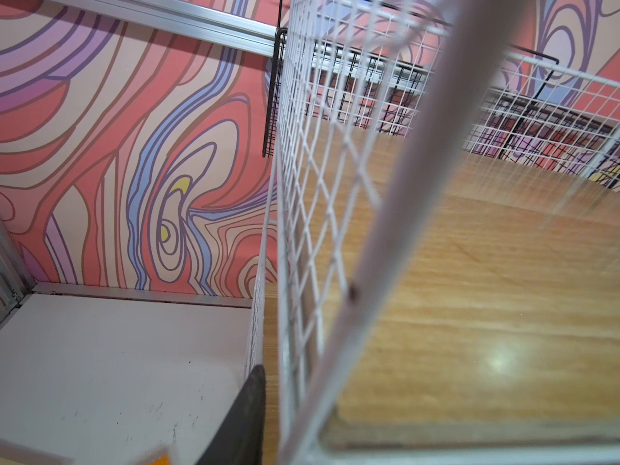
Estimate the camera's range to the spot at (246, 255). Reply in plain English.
53.1cm.
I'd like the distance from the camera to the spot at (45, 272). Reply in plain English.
50.1cm or so.
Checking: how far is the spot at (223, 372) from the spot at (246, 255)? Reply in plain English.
Straight line: 20.1cm.
